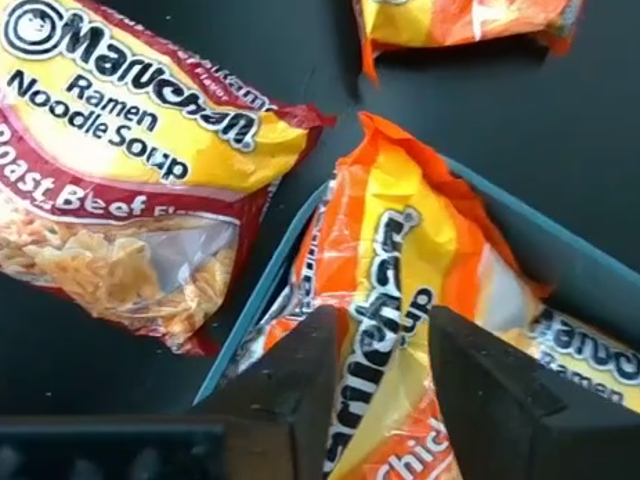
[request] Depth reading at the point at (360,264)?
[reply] About 4.0 inches.
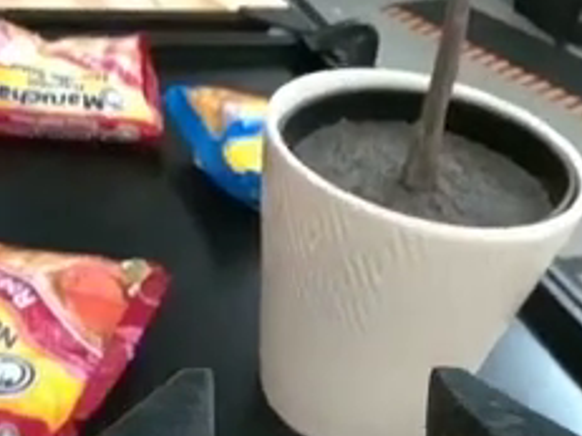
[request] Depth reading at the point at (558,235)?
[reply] About 12.2 inches.
